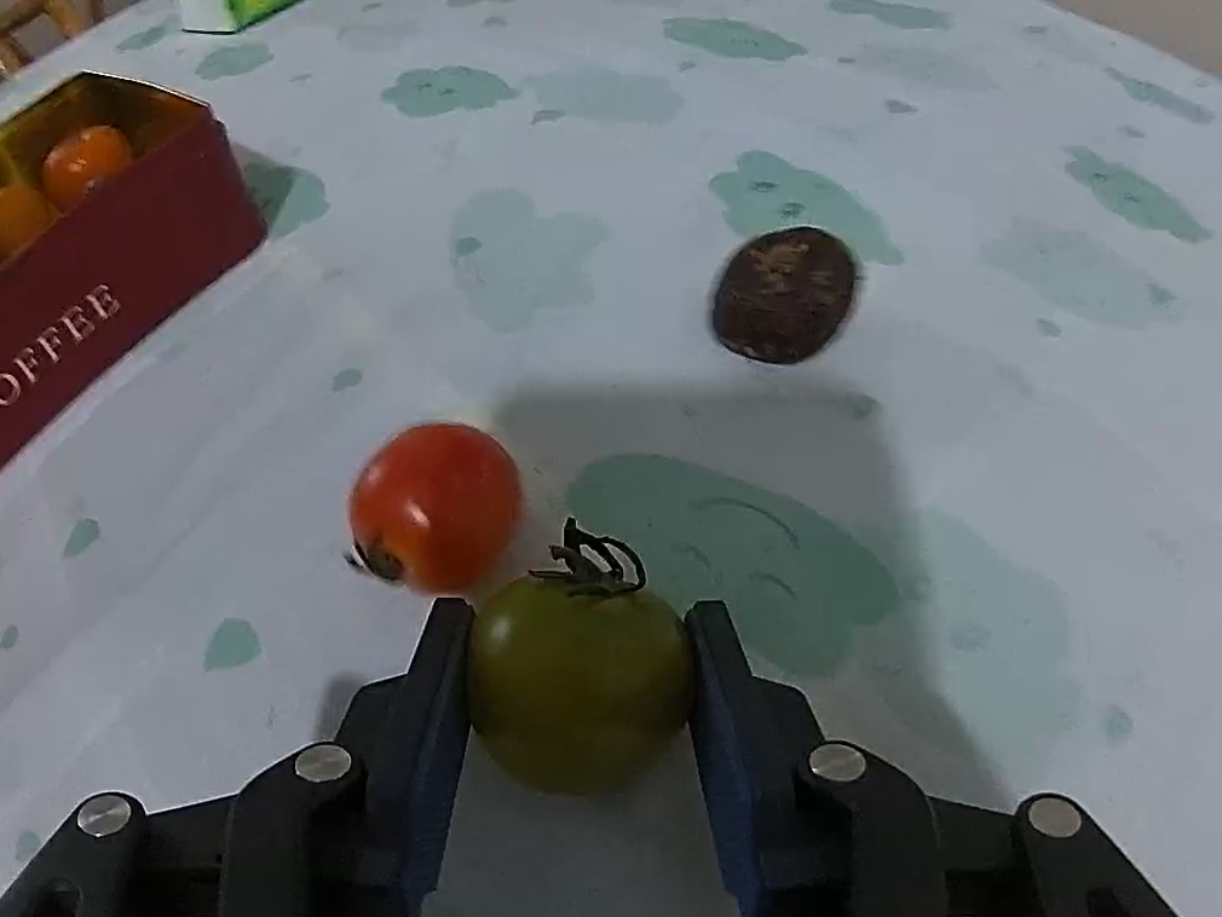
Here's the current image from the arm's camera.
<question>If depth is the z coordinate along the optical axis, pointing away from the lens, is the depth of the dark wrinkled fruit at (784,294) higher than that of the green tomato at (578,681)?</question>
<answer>yes</answer>
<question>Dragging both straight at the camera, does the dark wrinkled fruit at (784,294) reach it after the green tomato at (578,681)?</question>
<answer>yes</answer>
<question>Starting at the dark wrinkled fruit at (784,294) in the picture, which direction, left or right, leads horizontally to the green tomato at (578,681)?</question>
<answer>left</answer>
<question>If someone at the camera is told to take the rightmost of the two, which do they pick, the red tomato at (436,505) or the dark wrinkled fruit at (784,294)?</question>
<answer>the dark wrinkled fruit</answer>
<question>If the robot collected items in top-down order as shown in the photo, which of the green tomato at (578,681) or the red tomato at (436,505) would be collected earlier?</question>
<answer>the red tomato</answer>
